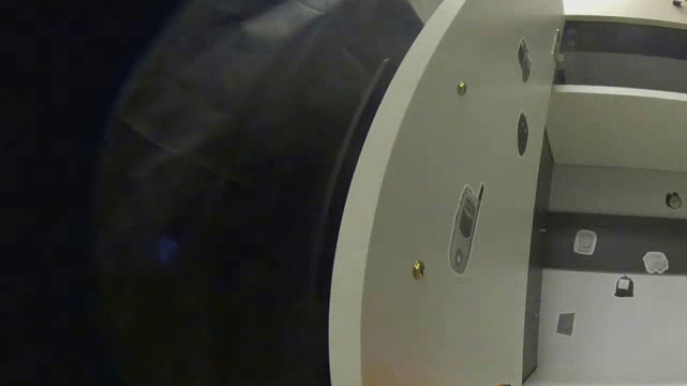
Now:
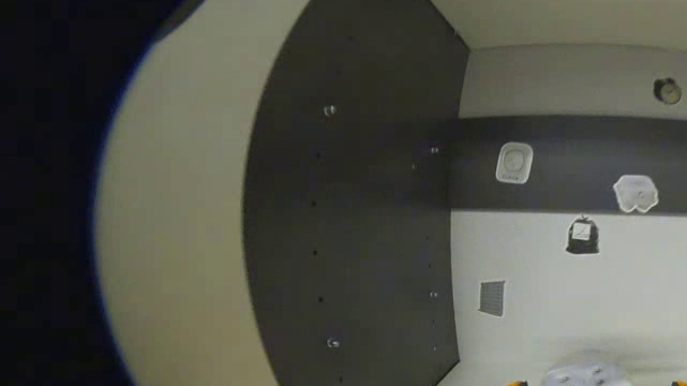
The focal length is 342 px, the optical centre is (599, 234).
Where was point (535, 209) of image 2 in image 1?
[595, 270]
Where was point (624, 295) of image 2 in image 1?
[648, 323]
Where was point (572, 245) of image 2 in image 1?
[618, 292]
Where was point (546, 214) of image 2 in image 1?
[602, 273]
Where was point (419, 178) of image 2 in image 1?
[537, 245]
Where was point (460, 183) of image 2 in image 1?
[550, 252]
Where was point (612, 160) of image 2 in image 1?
[642, 242]
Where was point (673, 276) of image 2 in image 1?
[677, 311]
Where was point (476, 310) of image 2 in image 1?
[554, 331]
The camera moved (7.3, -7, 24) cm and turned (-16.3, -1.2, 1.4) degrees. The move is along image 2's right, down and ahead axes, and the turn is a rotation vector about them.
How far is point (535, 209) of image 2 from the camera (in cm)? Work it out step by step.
Match in image 1: (595, 270)
Lens distortion: small
Corrected for the turn = (595, 270) rotated by (16.3, 1.2, -1.4) degrees = (602, 172)
Parallax in x = 602 - 535 = 67 px
Pixels from centre = 602 - 599 = 3 px
Depth = (focal length · move right - pixels from centre · move ahead) / parallax = (342 · 7.3 - 3 · 24) / 67 = (2496.6 - 72) / 67 = 2424.6 / 67 = 36.2 cm
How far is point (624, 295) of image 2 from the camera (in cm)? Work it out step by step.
Match in image 1: (648, 323)
Lens distortion: too large to triangulate
Depth by eye ≈ 36.6 cm
